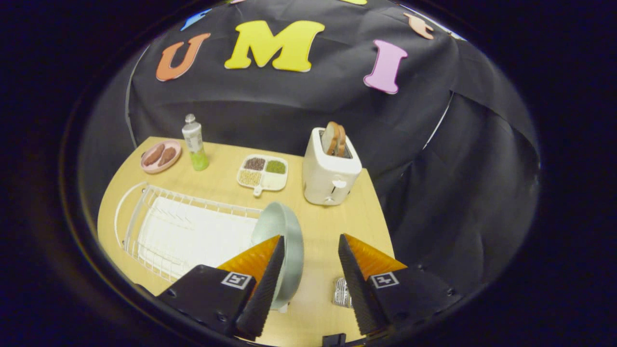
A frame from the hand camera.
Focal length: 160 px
1. From this vantage point, how far off is the white toaster at [330, 170] in millimetres?
371
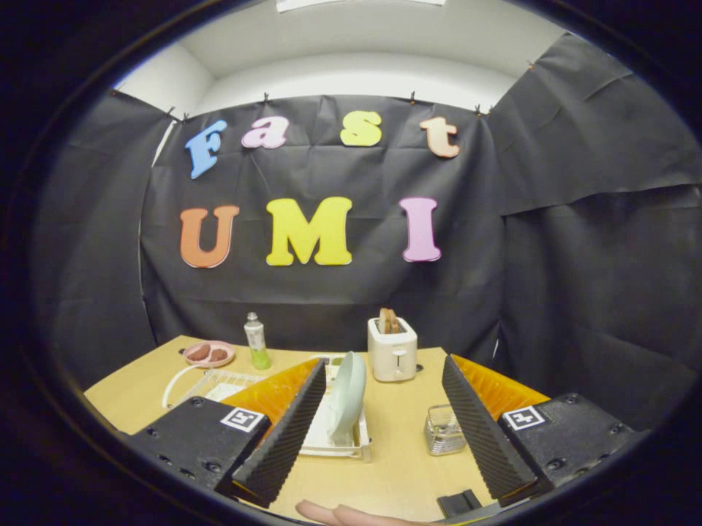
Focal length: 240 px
2. From this vantage point, how far off is the point at [436, 395] in millimetres?
490
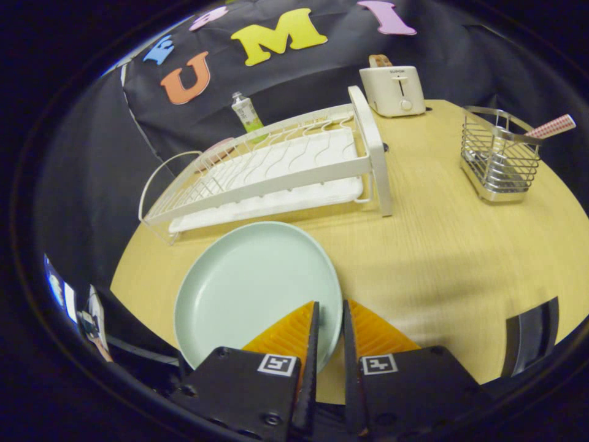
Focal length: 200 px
3. From this vantage point, how far off is the point at [340, 245] in millimetres?
193
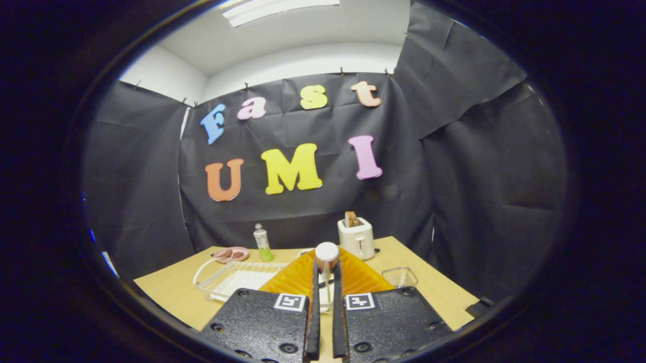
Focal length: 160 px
4. From this vantage point, how far off is the point at [301, 119] in millimetres?
1018
